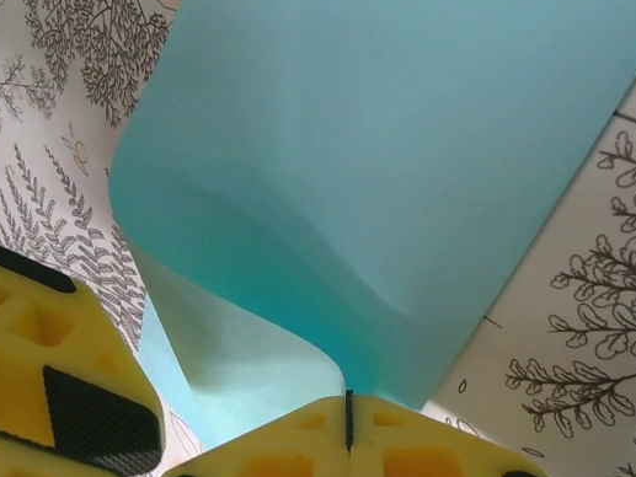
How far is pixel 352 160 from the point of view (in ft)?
0.312

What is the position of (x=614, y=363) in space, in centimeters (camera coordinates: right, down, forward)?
(4.7, 2.0, 7.3)

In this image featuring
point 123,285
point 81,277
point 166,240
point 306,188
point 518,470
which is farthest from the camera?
point 81,277

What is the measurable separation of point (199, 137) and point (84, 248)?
9.3cm

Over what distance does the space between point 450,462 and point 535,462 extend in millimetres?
29

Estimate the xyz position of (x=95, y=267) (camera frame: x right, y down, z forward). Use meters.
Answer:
(-0.084, 0.011, 0.184)

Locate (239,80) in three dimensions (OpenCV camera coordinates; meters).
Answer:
(-0.018, -0.036, 0.109)

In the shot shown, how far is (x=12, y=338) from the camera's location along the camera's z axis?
0.289ft

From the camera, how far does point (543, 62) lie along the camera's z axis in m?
0.068

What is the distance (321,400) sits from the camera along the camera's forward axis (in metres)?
0.087

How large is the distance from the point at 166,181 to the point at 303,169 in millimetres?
49

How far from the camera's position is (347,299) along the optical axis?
105mm

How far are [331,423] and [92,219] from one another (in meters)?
0.133

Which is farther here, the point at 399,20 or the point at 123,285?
the point at 123,285

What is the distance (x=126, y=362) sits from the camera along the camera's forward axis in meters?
0.095

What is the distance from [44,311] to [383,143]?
75 millimetres

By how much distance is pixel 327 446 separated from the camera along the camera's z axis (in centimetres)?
7.0

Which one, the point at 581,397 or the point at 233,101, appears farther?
the point at 233,101

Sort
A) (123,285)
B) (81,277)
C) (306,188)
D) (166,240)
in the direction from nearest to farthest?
(306,188), (166,240), (123,285), (81,277)

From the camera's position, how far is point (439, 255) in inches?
3.47

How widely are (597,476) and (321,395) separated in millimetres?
61

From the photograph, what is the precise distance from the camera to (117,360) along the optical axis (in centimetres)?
9.4

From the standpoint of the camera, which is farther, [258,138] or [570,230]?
[258,138]
